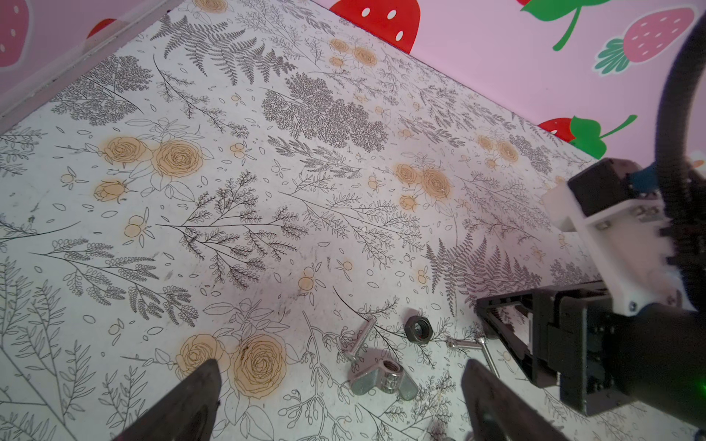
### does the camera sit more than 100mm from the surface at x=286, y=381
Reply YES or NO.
YES

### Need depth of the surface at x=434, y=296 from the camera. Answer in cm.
24.4cm

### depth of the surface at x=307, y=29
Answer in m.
0.369m

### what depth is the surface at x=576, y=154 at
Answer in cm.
44.5cm

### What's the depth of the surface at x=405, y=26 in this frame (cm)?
41.0cm

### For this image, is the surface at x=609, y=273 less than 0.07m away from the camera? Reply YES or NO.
NO

